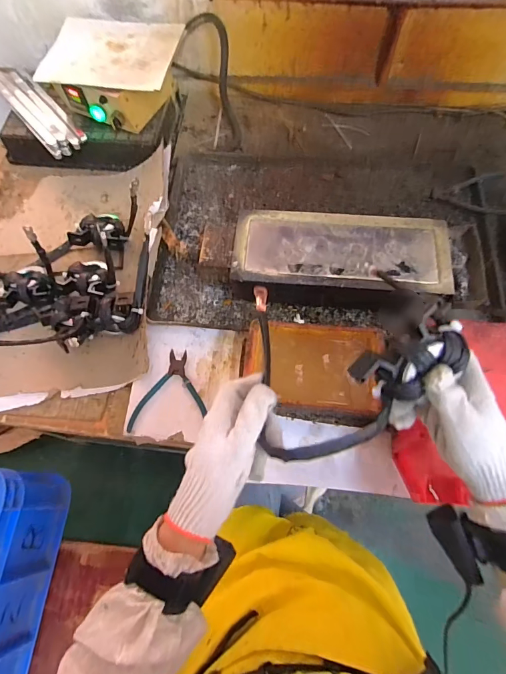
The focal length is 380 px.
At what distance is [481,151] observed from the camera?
0.817 metres

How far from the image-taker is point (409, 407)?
0.376m

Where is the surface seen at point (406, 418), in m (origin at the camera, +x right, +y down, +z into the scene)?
(0.151, 0.081, 0.377)

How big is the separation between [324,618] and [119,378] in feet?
1.484

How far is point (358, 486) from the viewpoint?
0.547m

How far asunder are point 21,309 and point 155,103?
49.7cm

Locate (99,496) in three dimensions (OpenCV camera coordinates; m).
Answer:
(-0.561, 0.583, 1.397)

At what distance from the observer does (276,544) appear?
1.731ft

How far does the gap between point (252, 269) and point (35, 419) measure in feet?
1.458

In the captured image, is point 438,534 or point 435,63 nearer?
point 438,534

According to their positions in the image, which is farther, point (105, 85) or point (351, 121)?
point (351, 121)

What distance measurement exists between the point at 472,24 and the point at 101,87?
742mm

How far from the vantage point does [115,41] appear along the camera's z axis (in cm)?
76.9

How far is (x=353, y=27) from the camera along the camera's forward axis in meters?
0.785

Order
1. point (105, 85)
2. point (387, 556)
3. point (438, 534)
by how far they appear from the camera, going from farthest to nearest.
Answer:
point (387, 556) > point (105, 85) > point (438, 534)

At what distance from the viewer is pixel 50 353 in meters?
0.689

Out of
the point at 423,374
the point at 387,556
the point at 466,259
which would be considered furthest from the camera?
the point at 387,556

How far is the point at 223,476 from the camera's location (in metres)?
0.322

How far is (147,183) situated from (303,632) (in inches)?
29.82

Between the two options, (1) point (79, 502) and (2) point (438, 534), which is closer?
(2) point (438, 534)

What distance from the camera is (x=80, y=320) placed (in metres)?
0.644

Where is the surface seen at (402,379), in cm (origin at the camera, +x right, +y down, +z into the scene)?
(13.5, 3.8, 34.4)

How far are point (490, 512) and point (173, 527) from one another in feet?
0.918
